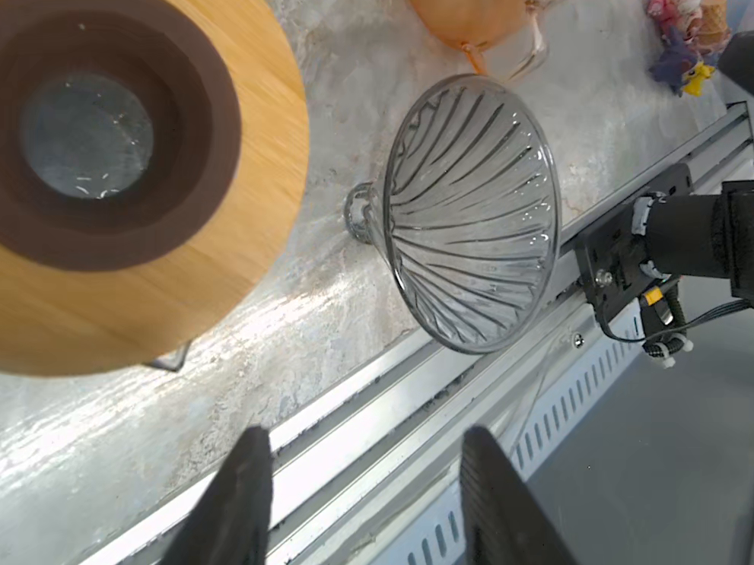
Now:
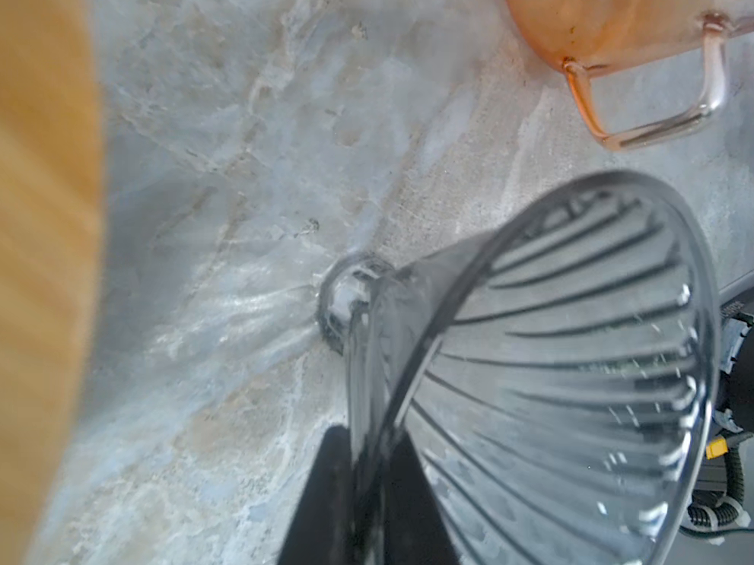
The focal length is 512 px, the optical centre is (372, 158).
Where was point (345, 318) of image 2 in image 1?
[361, 220]
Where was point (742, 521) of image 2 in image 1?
[687, 347]
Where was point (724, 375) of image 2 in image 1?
[640, 235]
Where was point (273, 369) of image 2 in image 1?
[327, 259]
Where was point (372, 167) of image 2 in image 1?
[360, 133]
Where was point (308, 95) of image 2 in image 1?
[314, 98]
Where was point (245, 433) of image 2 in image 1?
[320, 297]
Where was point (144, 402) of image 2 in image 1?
[263, 282]
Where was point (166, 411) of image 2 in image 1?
[275, 286]
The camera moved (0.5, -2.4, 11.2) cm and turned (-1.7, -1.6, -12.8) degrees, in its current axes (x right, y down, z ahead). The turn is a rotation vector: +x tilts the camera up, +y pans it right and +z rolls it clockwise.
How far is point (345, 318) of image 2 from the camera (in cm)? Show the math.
In image 1: (361, 220)
Lens distortion: small, but non-square pixels can throw off triangulation
Estimated depth ≈ 16.9 cm
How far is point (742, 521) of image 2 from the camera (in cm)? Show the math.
In image 1: (687, 347)
Lens distortion: small, but non-square pixels can throw off triangulation
Estimated depth ≈ 35.0 cm
